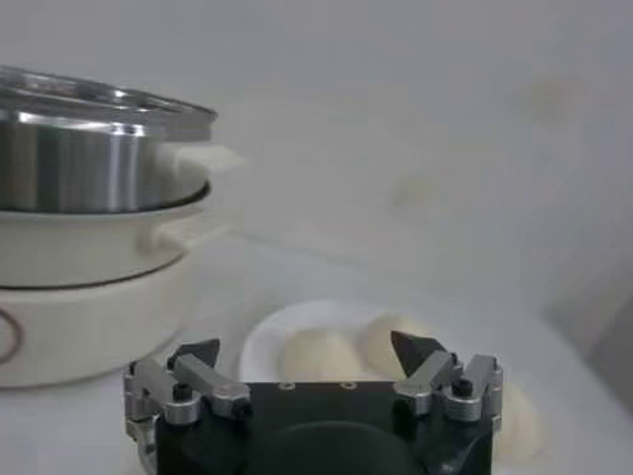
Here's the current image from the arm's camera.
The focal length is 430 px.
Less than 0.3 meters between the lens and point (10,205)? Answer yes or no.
yes
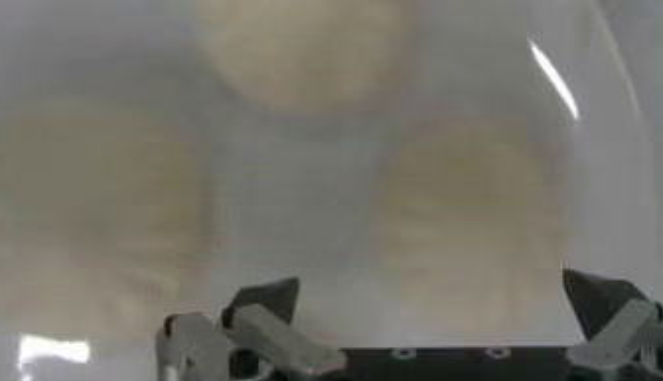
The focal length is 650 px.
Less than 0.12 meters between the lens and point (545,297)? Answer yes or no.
no
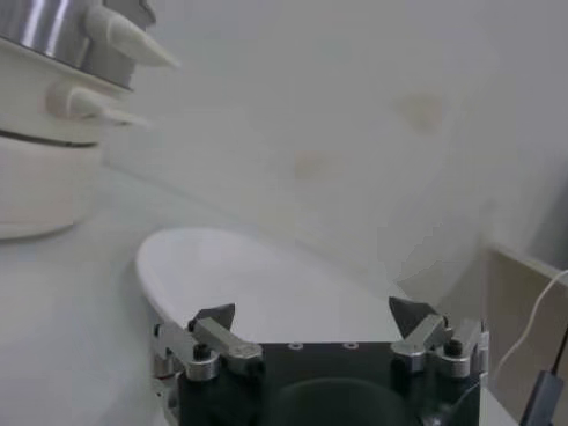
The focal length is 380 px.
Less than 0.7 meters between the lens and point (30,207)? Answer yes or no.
yes
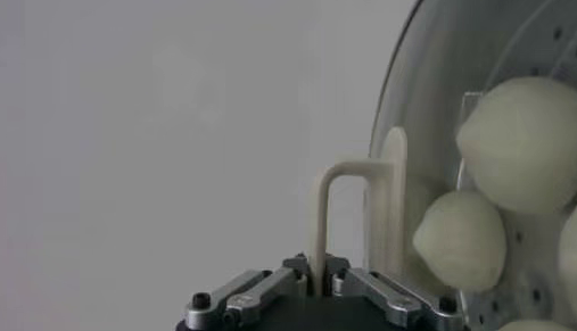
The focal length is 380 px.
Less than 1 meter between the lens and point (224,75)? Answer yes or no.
yes
